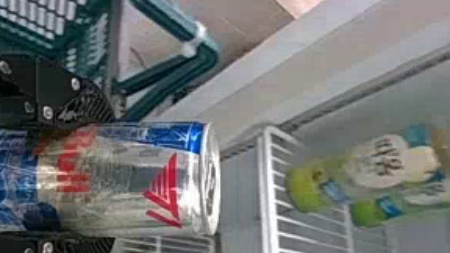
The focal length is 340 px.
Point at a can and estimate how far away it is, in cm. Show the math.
Position in the image: (116, 180)
Opposite edges: (79, 129), (82, 234)
Size in the image = √((82 − 79)² + (234 − 129)²) = 105 px
Actual size ≈ 4.6 cm
Distance from the camera = focal length × actual size / size in the image = 340 × 4.6 / 105 = 14.9 cm
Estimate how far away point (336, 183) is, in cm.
32.9
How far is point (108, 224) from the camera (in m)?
0.142
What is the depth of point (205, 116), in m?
0.384
